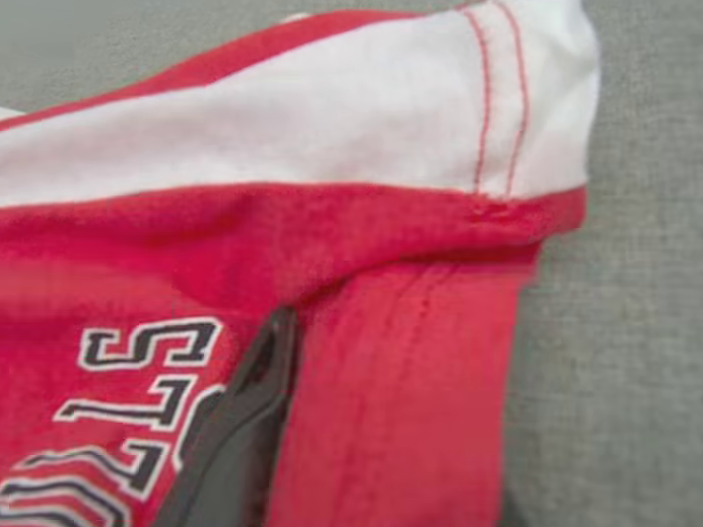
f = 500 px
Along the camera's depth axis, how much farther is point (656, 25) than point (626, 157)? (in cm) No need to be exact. Around 2 cm, I think.
